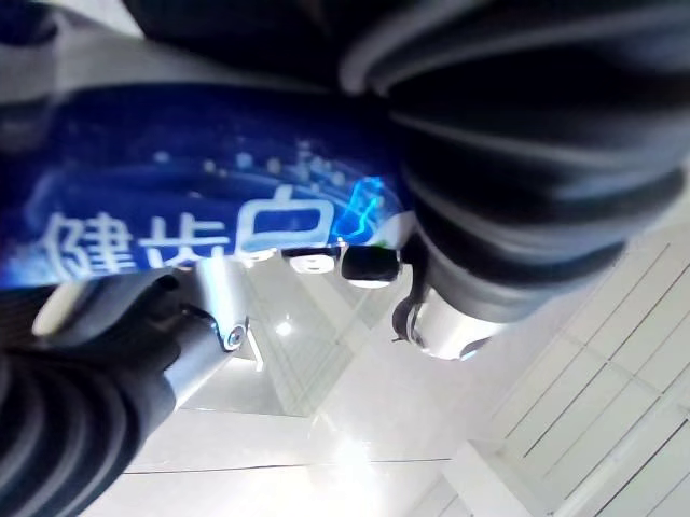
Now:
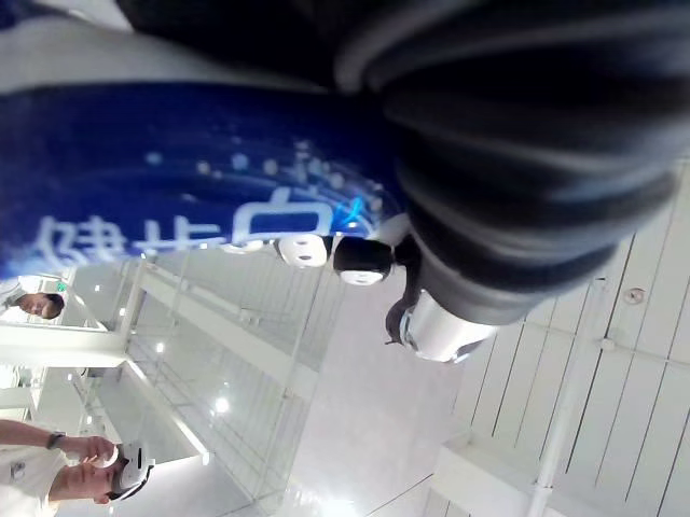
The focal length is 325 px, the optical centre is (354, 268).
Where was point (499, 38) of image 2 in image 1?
on the gripper
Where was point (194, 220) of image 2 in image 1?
on the gripper
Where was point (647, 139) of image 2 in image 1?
on the gripper
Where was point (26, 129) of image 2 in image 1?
on the gripper
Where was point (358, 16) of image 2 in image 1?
on the gripper
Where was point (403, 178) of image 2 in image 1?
on the gripper
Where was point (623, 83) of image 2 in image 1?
on the gripper
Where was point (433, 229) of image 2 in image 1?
on the gripper
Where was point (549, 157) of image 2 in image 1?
on the gripper
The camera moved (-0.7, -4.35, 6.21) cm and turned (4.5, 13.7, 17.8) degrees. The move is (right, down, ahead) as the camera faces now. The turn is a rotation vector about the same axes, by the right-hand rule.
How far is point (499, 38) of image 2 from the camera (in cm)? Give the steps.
Same point in image 1: it moves with the camera, so can't triangulate
Depth by eye: about 4.7 cm
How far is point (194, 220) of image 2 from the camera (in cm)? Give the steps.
Same point in image 1: it moves with the camera, so can't triangulate
Depth by eye: about 7.8 cm
